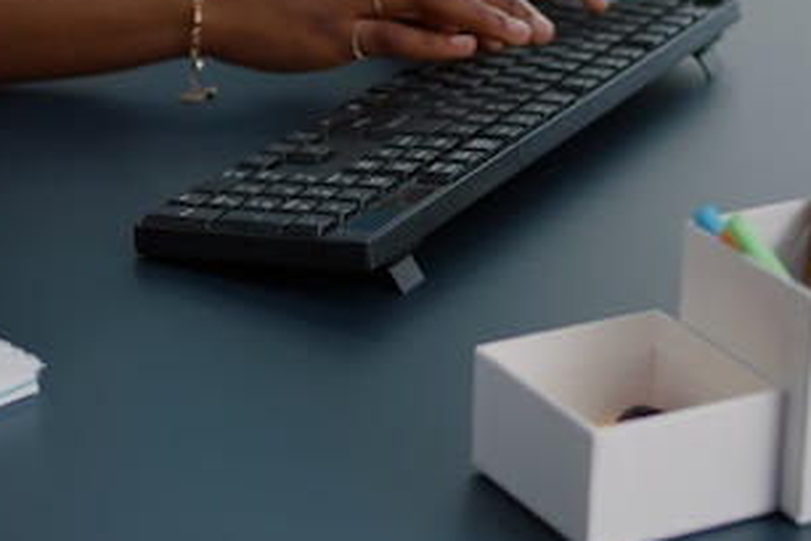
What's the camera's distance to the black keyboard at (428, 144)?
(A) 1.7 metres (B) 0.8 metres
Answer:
(A)
